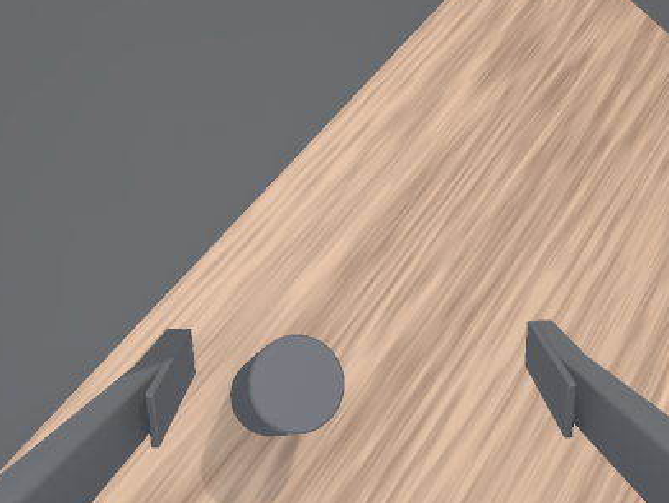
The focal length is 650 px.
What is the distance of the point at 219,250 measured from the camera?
1.060ft

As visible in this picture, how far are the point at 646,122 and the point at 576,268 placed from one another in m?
0.126

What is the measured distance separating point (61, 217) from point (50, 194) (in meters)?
0.013

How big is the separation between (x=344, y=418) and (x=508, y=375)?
0.094 m

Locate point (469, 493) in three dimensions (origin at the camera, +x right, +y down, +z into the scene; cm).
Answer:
(6.7, 12.0, 32.3)

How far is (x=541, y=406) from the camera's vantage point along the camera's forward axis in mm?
346

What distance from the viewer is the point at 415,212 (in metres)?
0.358

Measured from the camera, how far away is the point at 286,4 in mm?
374

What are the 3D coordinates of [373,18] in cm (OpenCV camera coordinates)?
(2.4, -14.1, 38.8)

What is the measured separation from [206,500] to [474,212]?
20.4 cm

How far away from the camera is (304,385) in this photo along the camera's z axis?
0.832 ft

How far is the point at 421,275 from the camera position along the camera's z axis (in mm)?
348

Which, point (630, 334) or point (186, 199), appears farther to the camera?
point (630, 334)

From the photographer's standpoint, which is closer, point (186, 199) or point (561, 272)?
point (186, 199)

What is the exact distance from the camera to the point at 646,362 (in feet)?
1.217

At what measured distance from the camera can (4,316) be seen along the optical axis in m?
0.291

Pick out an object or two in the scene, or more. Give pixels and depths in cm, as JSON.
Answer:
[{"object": "cylinder", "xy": [288, 387], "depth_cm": 25.2}]
